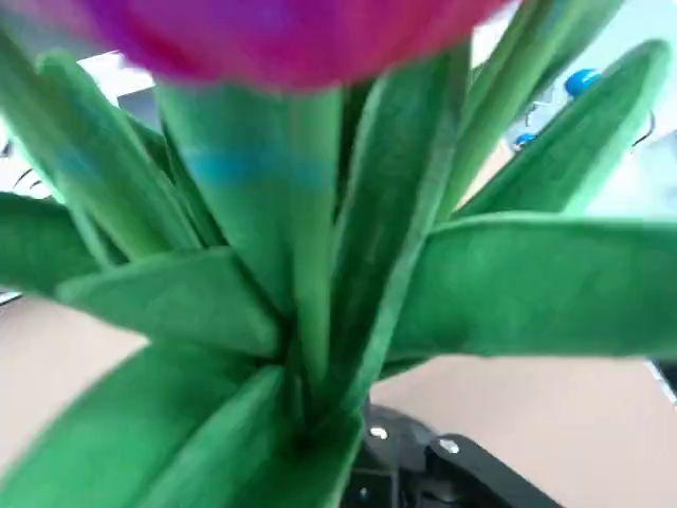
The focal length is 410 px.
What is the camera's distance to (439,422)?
0.627 meters

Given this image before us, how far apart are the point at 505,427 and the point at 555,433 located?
3.34 inches

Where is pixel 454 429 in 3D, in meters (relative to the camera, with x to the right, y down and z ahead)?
(0.173, 0.263, 0.626)

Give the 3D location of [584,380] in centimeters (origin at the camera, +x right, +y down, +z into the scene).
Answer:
(40.2, 20.2, 67.3)

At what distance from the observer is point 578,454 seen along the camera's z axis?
2.095 feet

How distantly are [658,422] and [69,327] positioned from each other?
0.943 meters

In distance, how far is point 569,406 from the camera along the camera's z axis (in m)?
0.658

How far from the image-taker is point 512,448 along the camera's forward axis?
0.630 meters

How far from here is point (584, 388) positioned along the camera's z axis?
26.32 inches

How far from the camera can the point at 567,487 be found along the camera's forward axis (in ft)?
2.046

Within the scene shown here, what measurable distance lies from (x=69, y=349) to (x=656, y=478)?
921 millimetres

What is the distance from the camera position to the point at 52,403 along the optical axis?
57.1 cm

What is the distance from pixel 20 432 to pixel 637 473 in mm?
916

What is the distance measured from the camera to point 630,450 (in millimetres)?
650

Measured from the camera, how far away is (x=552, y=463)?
24.83 inches

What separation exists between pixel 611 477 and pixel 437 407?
29.6 cm

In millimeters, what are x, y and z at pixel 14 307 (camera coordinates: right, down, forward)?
(-485, 73, 600)
